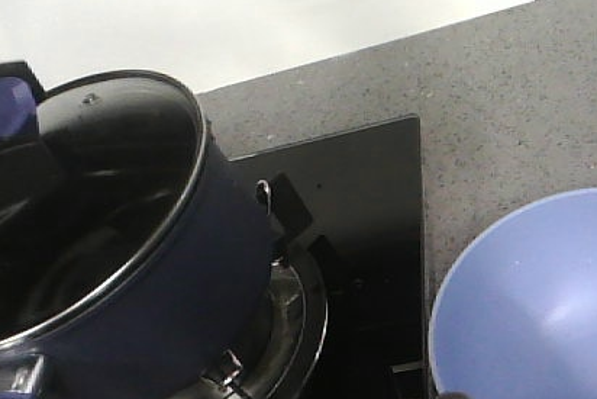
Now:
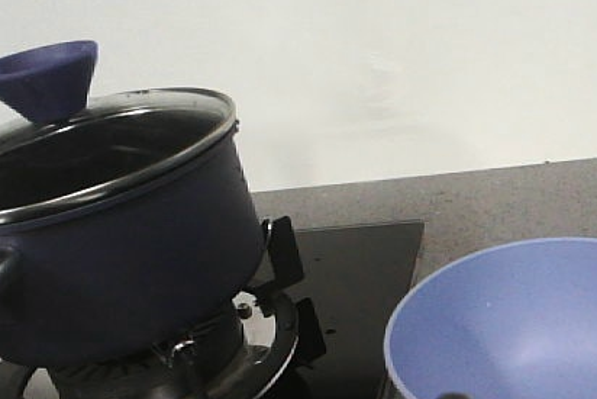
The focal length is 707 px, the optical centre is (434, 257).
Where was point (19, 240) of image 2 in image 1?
[40, 345]
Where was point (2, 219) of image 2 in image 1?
[18, 341]
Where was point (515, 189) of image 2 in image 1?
[507, 47]
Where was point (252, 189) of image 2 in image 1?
[220, 85]
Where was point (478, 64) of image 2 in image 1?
out of view
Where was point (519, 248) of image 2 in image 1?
[542, 206]
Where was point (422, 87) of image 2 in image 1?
out of view
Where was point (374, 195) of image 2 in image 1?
[355, 76]
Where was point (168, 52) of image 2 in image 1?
out of view
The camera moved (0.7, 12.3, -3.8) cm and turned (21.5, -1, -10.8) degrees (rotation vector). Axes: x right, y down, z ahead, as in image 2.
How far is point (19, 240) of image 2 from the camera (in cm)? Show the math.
In image 1: (40, 345)
Lens distortion: small
With the camera's turn undone = (40, 345) rotated by (-21.5, 1, 10.8) degrees = (-21, 550)
Shift in y = 550 − 240 = 310 px
Pixels from centre = 550 − 257 = 293 px
Depth = (focal length × move down − pixels from centre × move ahead) / shift = (707 × 12.3 − 293 × (-3.8)) / 310 = (8696.1 − (-1113.4)) / 310 = 9809.5 / 310 = 31.6 cm
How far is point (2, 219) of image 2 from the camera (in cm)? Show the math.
In image 1: (18, 341)
Lens distortion: small
With the camera's turn undone = (18, 341) rotated by (-21.5, 1, 10.8) degrees = (-42, 541)
Shift in y = 541 − 219 = 322 px
Pixels from centre = 541 − 257 = 284 px
Depth = (focal length × move down − pixels from centre × move ahead) / shift = (707 × 12.3 − 284 × (-3.8)) / 322 = (8696.1 − (-1079.2)) / 322 = 9775.3 / 322 = 30.4 cm
